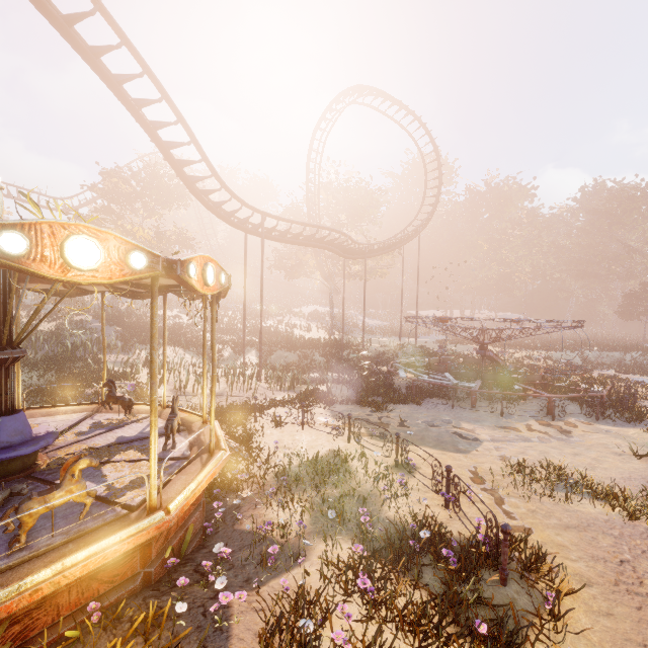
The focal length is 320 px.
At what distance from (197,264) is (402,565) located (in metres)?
5.85

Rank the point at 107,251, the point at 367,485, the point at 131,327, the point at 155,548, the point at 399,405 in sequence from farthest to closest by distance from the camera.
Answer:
the point at 131,327 > the point at 399,405 > the point at 367,485 > the point at 155,548 > the point at 107,251

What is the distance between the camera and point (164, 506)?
15.6 feet

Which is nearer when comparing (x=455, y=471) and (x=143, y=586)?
(x=143, y=586)

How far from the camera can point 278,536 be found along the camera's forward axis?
6.67 metres

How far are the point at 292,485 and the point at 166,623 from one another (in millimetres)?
4440

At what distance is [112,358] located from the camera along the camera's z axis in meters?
20.1

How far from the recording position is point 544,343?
39.6m

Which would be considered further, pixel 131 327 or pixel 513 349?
pixel 513 349

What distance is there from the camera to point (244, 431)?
10773 mm

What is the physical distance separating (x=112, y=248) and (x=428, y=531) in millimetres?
6766

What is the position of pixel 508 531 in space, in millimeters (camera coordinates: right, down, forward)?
(2881, 3228, 5051)

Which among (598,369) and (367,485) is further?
(598,369)

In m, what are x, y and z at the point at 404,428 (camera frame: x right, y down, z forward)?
(3.04, 3.96, 12.23)

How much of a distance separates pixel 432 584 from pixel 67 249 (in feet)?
21.6

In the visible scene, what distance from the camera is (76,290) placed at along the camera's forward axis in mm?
8164

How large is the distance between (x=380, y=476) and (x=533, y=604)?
4154mm

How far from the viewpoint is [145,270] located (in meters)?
4.13

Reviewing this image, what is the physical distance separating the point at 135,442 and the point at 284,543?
3896 millimetres

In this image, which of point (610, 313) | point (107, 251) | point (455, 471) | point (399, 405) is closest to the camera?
point (107, 251)

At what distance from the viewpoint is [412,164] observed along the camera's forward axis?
7462cm

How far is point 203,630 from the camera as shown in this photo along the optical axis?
418 centimetres

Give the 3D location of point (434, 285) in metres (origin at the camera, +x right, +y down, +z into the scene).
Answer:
(26.24, -9.23, 76.69)
